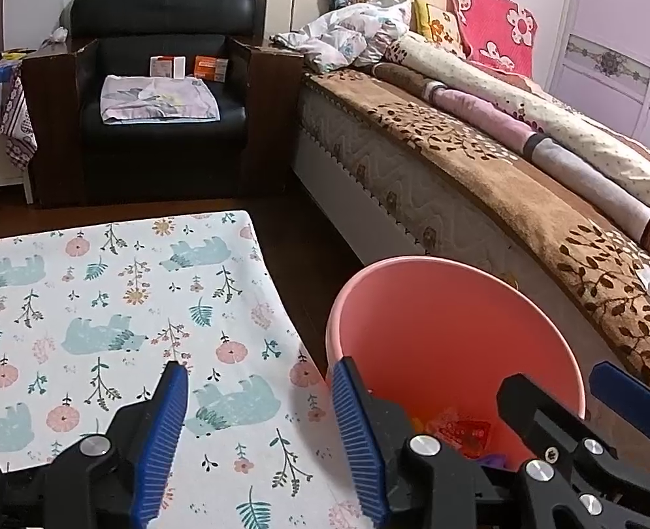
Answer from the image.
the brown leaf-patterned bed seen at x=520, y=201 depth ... 0.630 meters.
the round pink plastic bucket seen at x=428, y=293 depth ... 0.371 meters.
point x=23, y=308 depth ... 0.256 meters.
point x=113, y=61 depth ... 1.251 meters.
